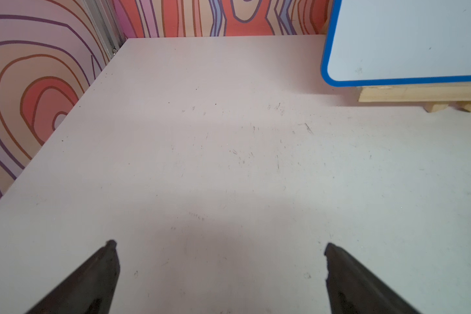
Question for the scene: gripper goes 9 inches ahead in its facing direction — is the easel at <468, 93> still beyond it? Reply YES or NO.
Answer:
NO.
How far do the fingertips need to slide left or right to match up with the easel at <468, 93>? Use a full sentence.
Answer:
To line the gripper up with the easel at <468, 93>, it needs to move 0.229 meters to the right.
